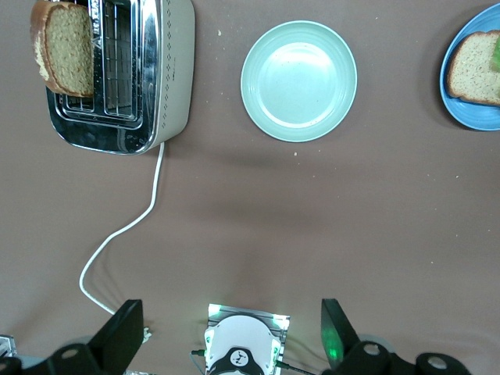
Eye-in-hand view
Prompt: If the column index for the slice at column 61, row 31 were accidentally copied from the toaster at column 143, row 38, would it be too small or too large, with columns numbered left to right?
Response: too large

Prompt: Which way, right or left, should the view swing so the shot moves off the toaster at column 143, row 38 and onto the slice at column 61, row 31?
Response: left

